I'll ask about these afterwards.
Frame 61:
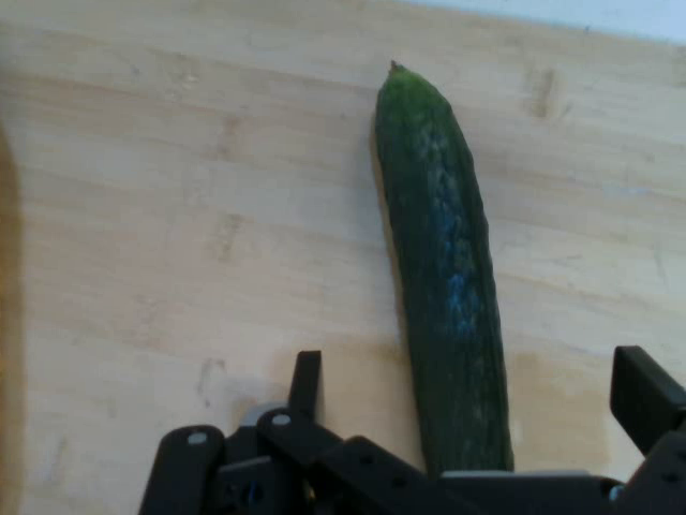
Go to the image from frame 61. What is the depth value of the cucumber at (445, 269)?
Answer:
Roughly 25.6 cm.
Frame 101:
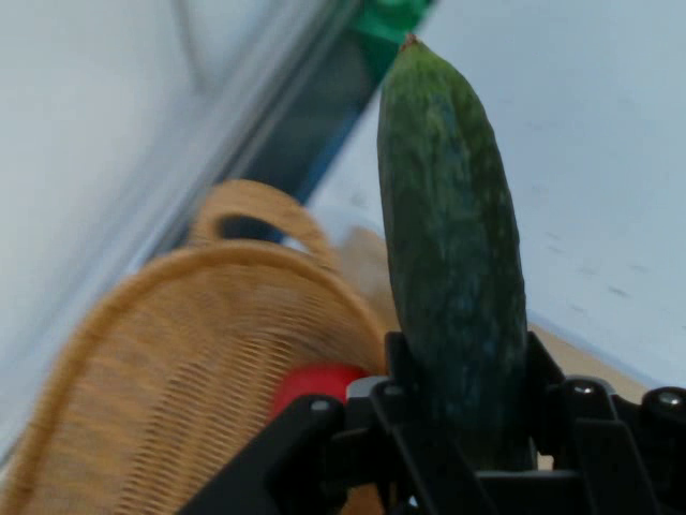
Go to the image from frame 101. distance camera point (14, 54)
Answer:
It's 48.1 cm away.
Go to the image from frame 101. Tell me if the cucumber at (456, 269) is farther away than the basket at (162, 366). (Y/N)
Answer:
N.
